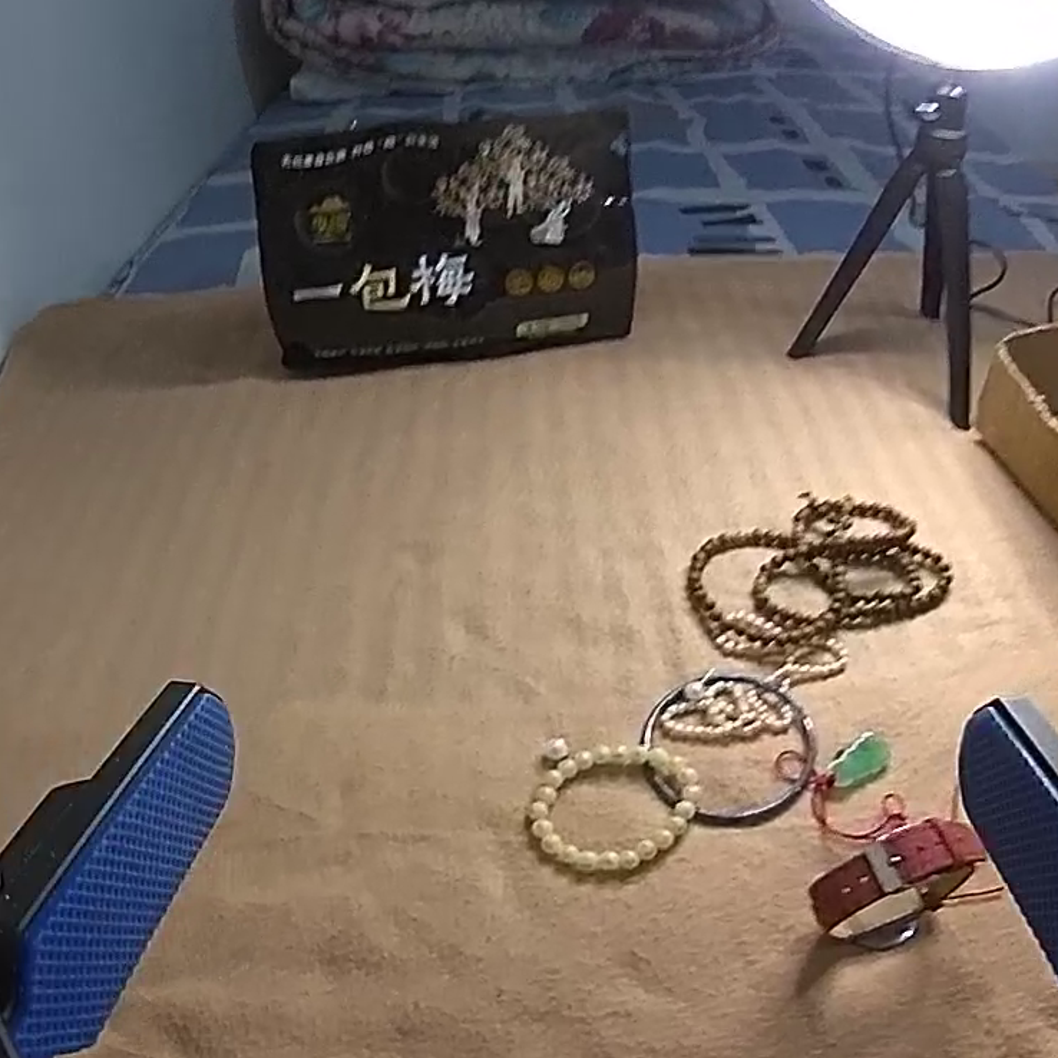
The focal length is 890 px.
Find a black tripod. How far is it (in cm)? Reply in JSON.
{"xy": [938, 159], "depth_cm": 47.2}
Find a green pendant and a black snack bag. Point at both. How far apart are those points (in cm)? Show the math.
Green pendant: pixel (866, 754), depth: about 32.7 cm
Black snack bag: pixel (404, 242), depth: about 52.2 cm
Offset across the image: about 33.3 cm
Depth offset = 52.2 - 32.7 = 19.5 cm
Straight-line distance = sqrt(offset across the image^2 + depth offset^2) = sqrt(33.3^2 + 19.5^2) = 38.6 cm
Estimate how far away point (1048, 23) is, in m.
0.41
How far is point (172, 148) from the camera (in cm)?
86.7
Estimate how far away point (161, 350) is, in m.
0.57
